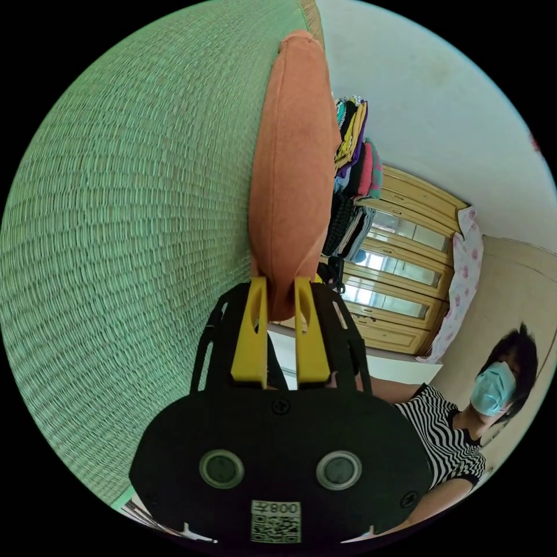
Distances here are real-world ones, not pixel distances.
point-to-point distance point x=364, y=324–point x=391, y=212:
1.47 metres
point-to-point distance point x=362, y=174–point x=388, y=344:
2.23 metres
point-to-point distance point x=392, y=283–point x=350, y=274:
0.58 metres
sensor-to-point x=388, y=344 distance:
2.03 metres
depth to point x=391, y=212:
1.57 metres
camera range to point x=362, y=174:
1.14 metres
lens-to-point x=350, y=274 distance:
1.89 metres
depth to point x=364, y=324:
2.02 metres
